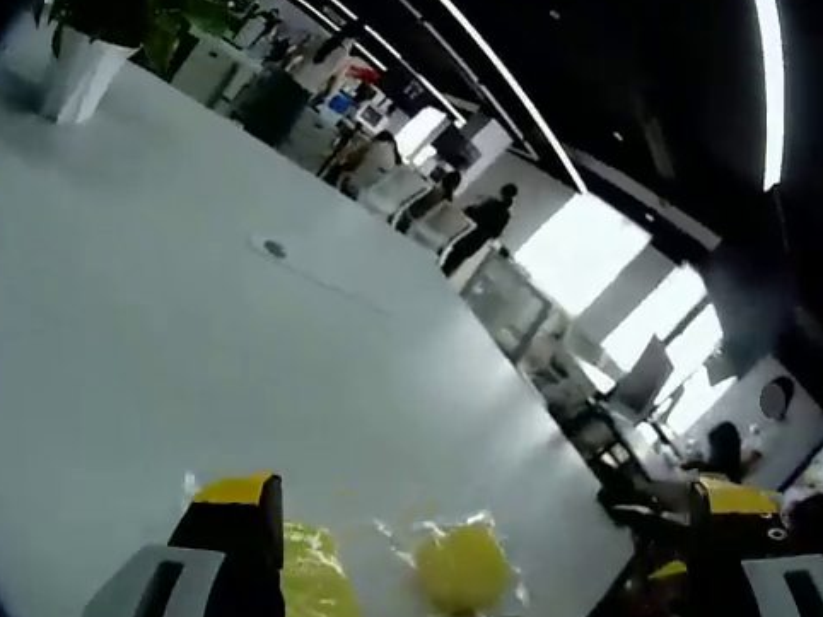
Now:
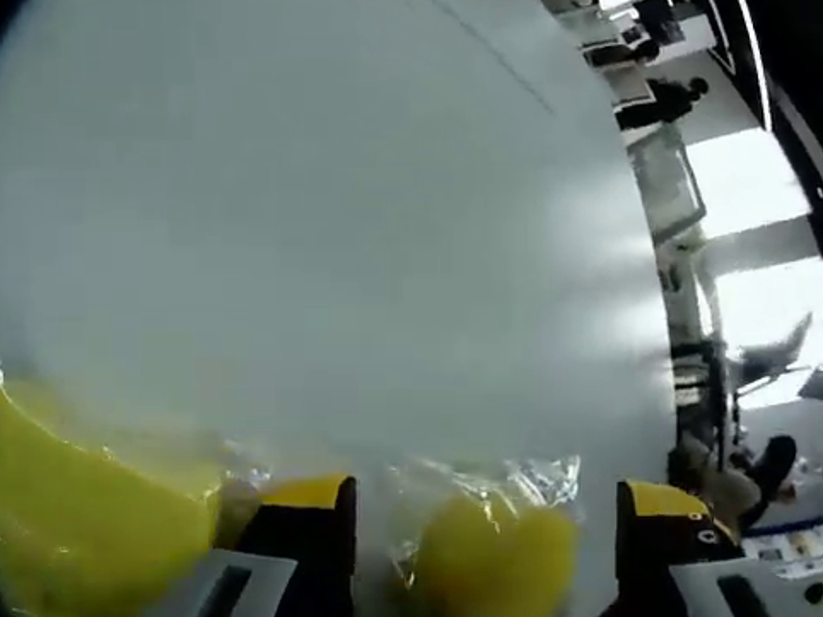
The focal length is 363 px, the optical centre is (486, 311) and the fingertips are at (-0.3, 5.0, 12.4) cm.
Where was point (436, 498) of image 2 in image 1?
[415, 536]
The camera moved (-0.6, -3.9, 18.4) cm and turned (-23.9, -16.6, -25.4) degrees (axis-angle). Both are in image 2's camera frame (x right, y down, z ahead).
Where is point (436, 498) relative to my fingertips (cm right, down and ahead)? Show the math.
Match in image 1: (415, 536)
Lens distortion: too large to triangulate
Depth by eye ≈ 14.9 cm
Right of the camera ≈ -2.3 cm
Down from the camera ≈ 8.5 cm
From the fingertips = (right, down, depth) - fingertips = (-2.3, 8.5, 14.9) - (-0.3, 5.0, 12.4) = (-2.0, 3.5, 2.5) cm
Would closing now pinch that exact spot? no
